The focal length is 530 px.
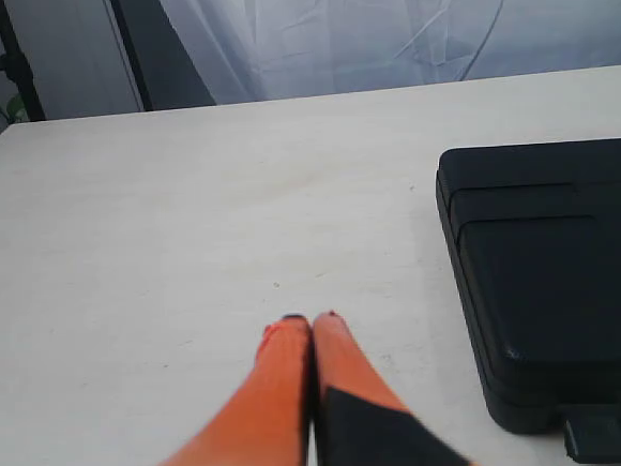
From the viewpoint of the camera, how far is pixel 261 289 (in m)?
0.405

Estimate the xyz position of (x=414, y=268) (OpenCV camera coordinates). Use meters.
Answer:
(0.081, 0.027, 0.410)

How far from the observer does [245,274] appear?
421 millimetres

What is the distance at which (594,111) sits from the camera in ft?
1.953

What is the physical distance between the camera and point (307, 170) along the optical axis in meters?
0.550

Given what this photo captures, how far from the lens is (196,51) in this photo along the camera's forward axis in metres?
0.791

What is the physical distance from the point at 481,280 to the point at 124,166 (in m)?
0.427

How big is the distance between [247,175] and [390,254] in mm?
197

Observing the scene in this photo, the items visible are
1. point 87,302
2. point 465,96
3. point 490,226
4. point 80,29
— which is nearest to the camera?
point 490,226

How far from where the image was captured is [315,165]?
55.7 centimetres

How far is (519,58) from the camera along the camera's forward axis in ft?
2.529

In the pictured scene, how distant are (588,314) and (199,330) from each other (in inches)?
9.62

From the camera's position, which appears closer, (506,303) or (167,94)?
(506,303)

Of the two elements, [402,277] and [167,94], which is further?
[167,94]

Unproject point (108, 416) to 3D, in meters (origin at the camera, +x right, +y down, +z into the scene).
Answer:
(-0.122, 0.111, 0.324)

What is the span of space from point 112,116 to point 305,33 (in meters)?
0.296

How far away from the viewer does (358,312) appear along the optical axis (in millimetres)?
377

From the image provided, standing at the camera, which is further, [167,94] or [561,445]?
[167,94]

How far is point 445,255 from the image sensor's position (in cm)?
41.9

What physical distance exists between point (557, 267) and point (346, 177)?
0.257 meters

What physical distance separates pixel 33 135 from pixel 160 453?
0.531 meters

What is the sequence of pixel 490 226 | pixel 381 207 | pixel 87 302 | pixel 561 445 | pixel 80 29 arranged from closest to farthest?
pixel 561 445, pixel 490 226, pixel 87 302, pixel 381 207, pixel 80 29

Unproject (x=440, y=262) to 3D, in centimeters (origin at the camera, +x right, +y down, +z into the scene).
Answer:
(10.1, 2.3, 41.3)
